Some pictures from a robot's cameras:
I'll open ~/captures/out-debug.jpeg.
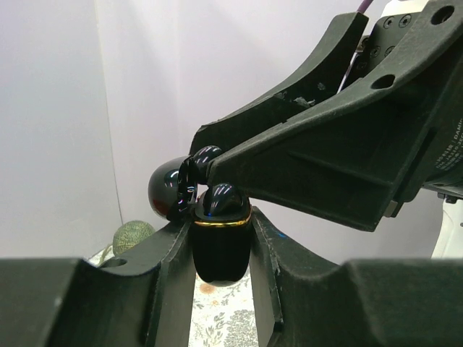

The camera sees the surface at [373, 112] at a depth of 12.3 centimeters.
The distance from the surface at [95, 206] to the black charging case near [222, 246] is 82.6 centimeters.
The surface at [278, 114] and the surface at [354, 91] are 4.5 centimeters apart.
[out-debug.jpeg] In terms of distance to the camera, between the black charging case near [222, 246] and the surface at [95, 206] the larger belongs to the surface at [95, 206].
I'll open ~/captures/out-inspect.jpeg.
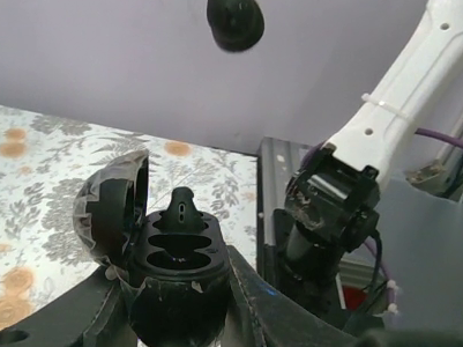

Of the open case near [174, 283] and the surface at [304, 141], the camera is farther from the surface at [304, 141].
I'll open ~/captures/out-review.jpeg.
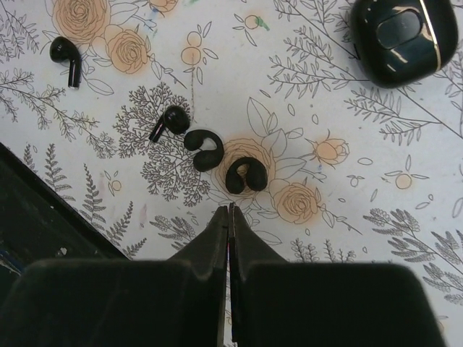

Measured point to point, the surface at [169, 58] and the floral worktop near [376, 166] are 14.6 centimeters apart.
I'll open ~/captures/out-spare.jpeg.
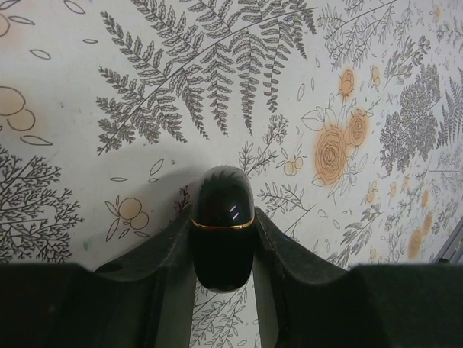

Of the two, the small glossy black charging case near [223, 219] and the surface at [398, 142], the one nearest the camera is the small glossy black charging case near [223, 219].
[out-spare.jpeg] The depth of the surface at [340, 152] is 23.0 centimeters.
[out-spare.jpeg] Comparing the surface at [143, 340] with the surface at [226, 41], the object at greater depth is the surface at [226, 41].
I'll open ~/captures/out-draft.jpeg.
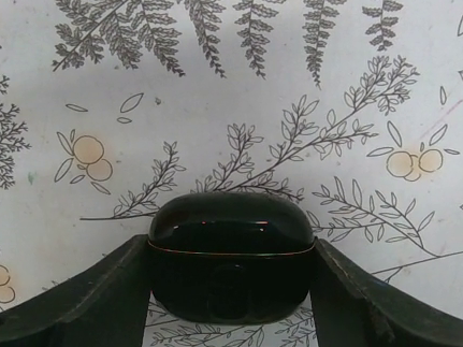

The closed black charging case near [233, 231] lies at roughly 12.7 centimeters from the camera.
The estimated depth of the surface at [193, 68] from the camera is 13.5 centimeters.
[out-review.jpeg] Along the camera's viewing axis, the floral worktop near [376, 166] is 17.1 centimeters out.
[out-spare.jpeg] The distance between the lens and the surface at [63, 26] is 10.7 centimeters.
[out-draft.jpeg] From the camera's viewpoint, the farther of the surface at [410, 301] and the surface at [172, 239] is the surface at [172, 239].
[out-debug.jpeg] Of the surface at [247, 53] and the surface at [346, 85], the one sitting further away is the surface at [247, 53].
